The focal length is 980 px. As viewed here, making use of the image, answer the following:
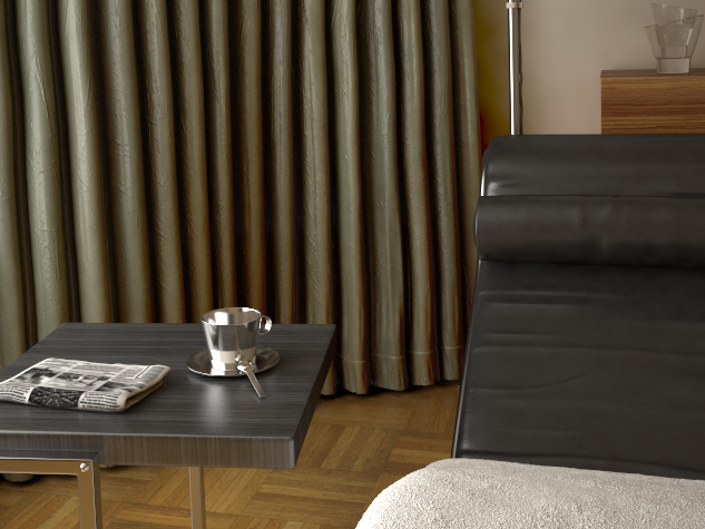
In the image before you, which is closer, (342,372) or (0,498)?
(0,498)

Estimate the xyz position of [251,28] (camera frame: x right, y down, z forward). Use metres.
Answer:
(-0.26, -0.61, 2.51)

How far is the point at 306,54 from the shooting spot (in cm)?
263

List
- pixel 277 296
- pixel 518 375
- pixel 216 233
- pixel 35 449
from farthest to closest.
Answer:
pixel 277 296
pixel 216 233
pixel 518 375
pixel 35 449

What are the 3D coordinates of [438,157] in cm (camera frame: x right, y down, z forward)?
(25, -31, 283)

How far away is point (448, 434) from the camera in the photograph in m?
2.63

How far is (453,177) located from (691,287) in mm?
1038

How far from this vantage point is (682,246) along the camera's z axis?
1858 millimetres

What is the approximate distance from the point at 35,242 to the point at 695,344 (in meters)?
1.45

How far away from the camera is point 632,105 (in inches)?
100

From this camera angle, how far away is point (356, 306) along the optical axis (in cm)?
281

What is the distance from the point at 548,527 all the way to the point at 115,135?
1.57m

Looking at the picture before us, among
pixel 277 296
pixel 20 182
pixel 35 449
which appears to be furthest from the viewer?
pixel 277 296

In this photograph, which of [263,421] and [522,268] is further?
[522,268]

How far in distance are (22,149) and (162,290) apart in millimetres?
488

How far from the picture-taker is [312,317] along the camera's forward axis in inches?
111

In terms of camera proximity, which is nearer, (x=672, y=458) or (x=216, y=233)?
(x=672, y=458)

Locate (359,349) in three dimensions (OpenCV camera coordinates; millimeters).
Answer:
(18, 233, 2834)

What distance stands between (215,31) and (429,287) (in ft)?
3.16

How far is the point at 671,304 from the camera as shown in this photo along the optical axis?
6.21 ft

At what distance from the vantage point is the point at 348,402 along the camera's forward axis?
286 cm

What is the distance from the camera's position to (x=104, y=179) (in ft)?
7.84

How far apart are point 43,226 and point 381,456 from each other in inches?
39.0
